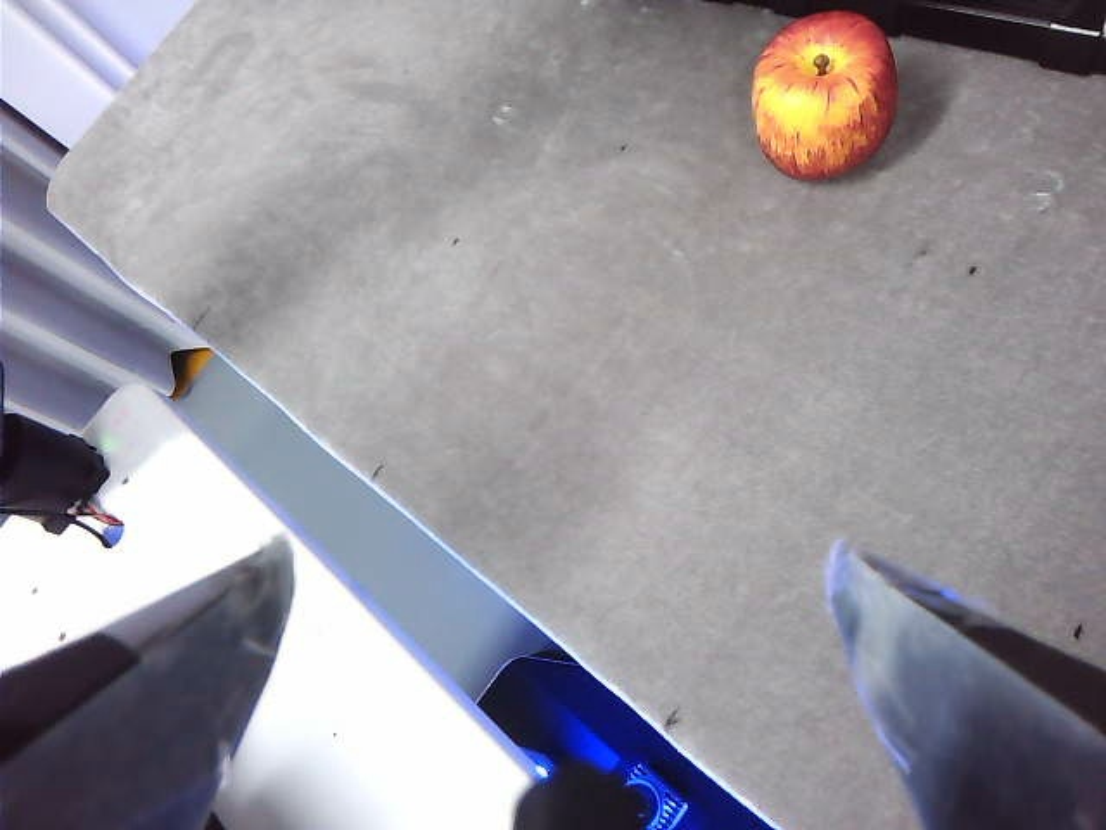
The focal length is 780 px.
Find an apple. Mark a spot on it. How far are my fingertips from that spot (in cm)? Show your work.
Where the fingertips would meet: pixel (566, 563), depth ≈ 13.4 cm
Apple: pixel (823, 76), depth ≈ 36.3 cm
Ahead = object depth - fingertip depth = 36.3 - 13.4 = 22.9 cm
Right of the fingertips ≈ 11.9 cm
Down from the fingertips ≈ -18.1 cm
Straight-line distance = √(ahead² + right² + down²) = √(22.9² + 11.9² + (-18.1)²) = 31.5 cm
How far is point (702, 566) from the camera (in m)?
0.359
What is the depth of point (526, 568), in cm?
39.3
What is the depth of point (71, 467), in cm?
51.4
